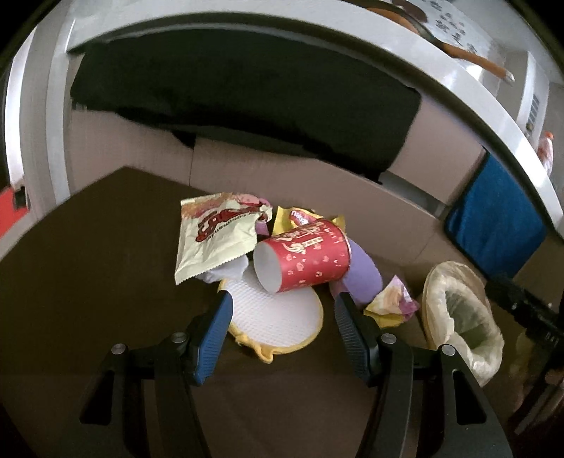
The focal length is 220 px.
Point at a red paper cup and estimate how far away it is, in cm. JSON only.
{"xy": [312, 253], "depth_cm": 19.6}
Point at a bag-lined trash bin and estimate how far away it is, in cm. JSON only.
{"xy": [455, 305], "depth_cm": 34.5}
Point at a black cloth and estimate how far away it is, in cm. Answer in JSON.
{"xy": [253, 90], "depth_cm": 22.9}
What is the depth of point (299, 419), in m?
0.129
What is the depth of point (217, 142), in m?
0.303
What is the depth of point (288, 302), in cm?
20.7
